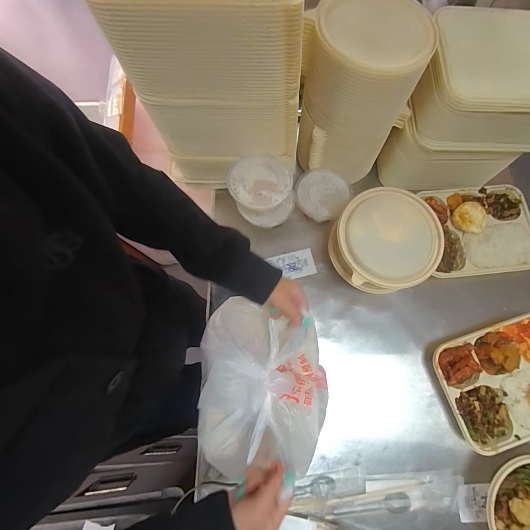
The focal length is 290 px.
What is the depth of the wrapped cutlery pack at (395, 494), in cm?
49.0
